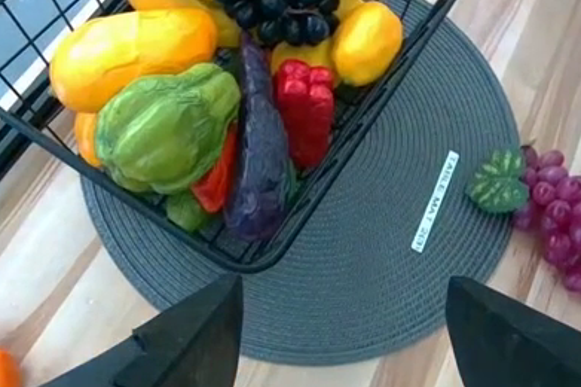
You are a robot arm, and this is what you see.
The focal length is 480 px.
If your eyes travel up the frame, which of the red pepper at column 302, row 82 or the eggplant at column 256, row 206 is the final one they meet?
the red pepper
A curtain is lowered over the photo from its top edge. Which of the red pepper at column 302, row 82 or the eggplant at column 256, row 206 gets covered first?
the red pepper
